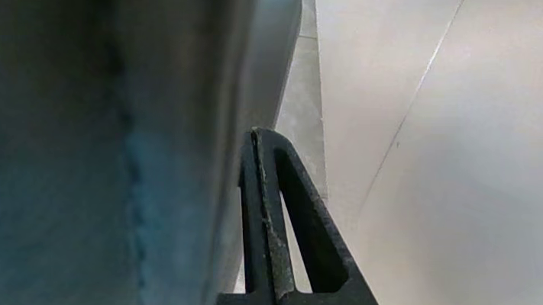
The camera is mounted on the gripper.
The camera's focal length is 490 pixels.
How far into the scene is pixel x=461, y=140, counting from the camera, in centimetres? Use a full sentence.
The z-distance from the camera to pixel x=461, y=140 is 50.5cm.
How far into the scene is pixel x=524, y=61, counting from the camera, in centimetres? Use a full sentence.
The z-distance from the camera to pixel x=524, y=61 is 41.8cm.
How far into the scene is pixel x=485, y=171, counting from the camera, in centimetres? Use a full sentence.
The z-distance from the camera to pixel x=485, y=171 is 44.9cm.
How far into the scene is pixel x=444, y=130, counting from the camera, in centimetres? Use a full sentence.
The z-distance from the camera to pixel x=444, y=130 is 54.9cm.
How far into the scene is pixel x=492, y=80, counting from the camera, in centimetres? Use a full sentence.
The z-distance from the camera to pixel x=492, y=80 is 46.4cm.
How far into the scene is pixel x=505, y=48, counting from the camera, in centimetres? Use a full sentence.
The z-distance from the camera to pixel x=505, y=48 is 45.3cm.
